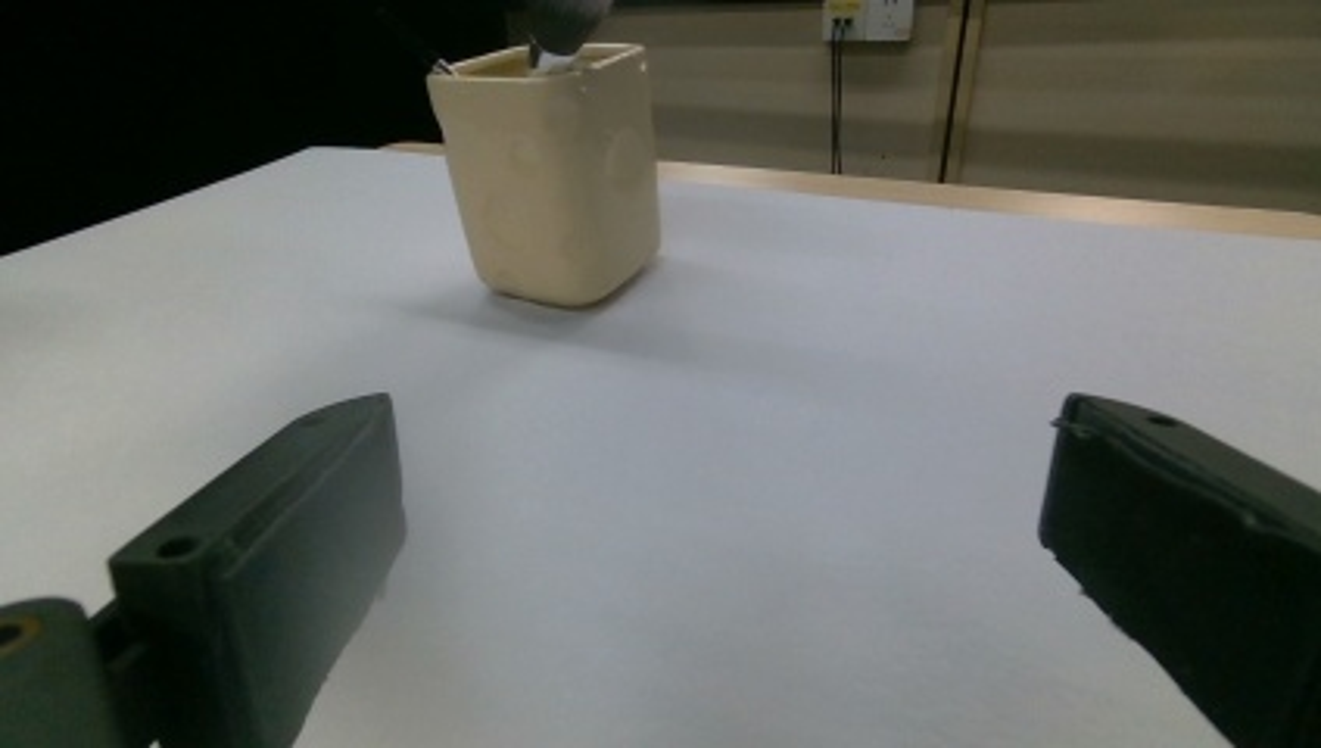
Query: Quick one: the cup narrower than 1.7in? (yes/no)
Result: No.
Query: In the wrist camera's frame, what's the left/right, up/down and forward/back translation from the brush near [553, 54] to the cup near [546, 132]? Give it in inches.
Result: 0.2 left; 1.1 down; 0.4 forward
